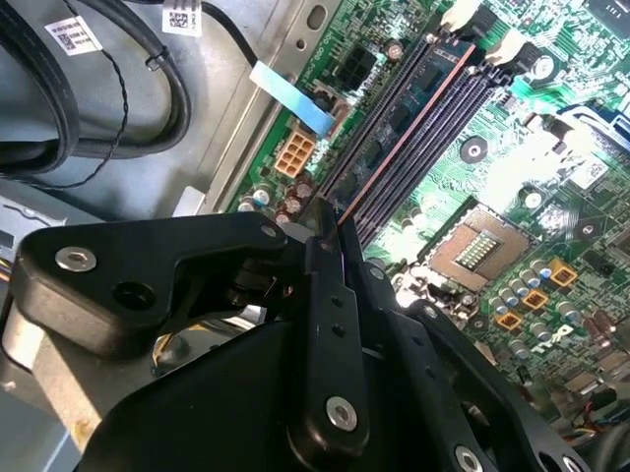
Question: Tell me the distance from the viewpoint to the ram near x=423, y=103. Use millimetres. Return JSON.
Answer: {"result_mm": 155}

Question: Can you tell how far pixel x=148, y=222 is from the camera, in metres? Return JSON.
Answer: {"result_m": 0.089}

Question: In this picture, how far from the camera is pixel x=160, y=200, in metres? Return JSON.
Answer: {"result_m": 0.201}

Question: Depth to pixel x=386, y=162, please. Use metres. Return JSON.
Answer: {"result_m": 0.168}

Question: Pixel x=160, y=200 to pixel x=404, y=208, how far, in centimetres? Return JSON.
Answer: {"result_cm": 12.3}

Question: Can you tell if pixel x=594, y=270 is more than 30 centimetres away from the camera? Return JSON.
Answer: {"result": false}

